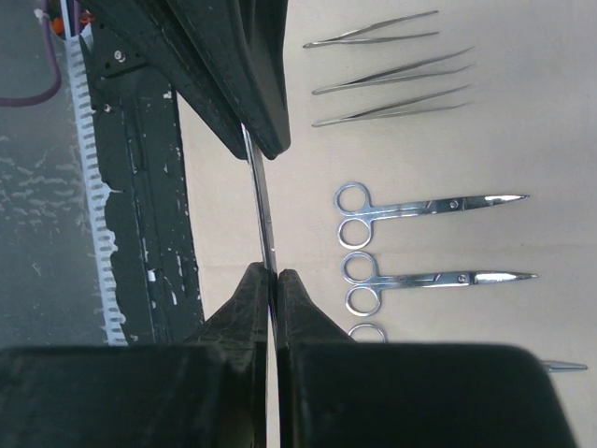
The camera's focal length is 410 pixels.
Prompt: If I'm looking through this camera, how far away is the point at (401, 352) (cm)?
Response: roughly 3.4cm

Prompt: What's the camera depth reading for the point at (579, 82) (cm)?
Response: roughly 26.6cm

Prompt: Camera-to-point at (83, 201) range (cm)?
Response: roughly 42.6cm

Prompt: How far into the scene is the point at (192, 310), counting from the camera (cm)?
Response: roughly 38.6cm

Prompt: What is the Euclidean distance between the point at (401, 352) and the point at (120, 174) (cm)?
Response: roughly 42.2cm

